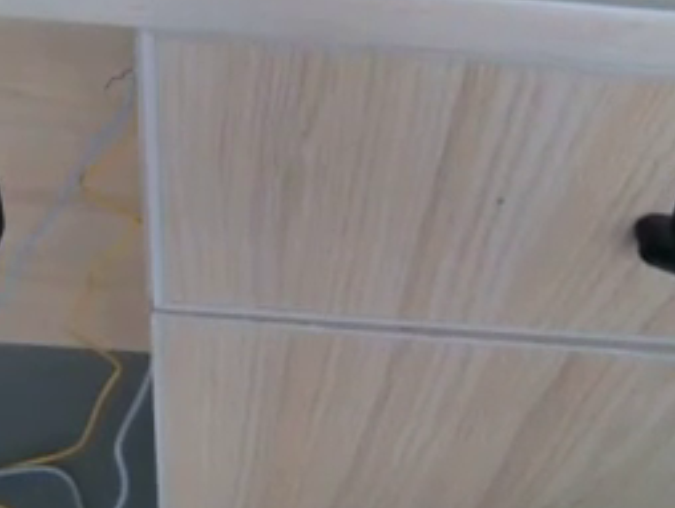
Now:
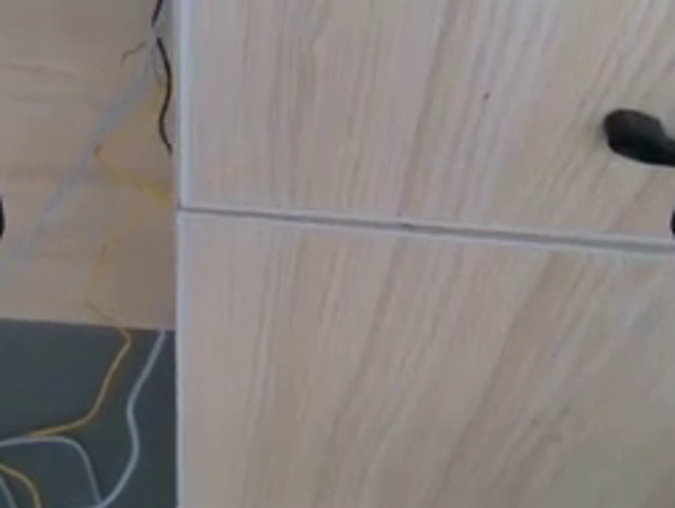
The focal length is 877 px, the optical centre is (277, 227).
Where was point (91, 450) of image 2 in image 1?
[81, 482]
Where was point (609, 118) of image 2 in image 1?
[641, 222]
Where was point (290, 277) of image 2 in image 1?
[278, 377]
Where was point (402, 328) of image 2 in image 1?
[403, 425]
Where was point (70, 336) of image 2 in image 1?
[59, 360]
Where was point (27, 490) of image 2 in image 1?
out of view
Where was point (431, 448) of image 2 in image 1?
out of view
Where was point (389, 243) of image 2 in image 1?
[388, 345]
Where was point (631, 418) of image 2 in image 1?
out of view
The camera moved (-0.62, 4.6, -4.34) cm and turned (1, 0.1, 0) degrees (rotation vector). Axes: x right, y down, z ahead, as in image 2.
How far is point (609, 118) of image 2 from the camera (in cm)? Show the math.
In image 1: (641, 222)
Lens distortion: small
Corrected for the turn = (641, 222) rotated by (-1, -0.1, 0) degrees = (639, 237)
Disparity in y = 237 − 118 = 119 px
Pixels from centre = 237 − 227 = 10 px
Depth = (focal length × move down − pixels from centre × move ahead) ÷ disparity = (877 × 4.6 − 10 × (-4.34)) ÷ 119 = (4034.2 − (-43.4)) ÷ 119 = 4077.6 ÷ 119 = 34.3 cm
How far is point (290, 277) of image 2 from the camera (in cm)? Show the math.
In image 1: (278, 377)
Lens distortion: small
Corrected for the turn = (278, 377) rotated by (-1, -0.1, 0) degrees = (276, 393)
Disparity in y = 393 − 277 = 116 px
Pixels from centre = 393 − 227 = 166 px
Depth = (focal length × move down − pixels from centre × move ahead) ÷ disparity = (877 × 4.6 − 166 × (-4.34)) ÷ 116 = (4034.2 − (-720.44)) ÷ 116 = 4754.64 ÷ 116 = 41.0 cm
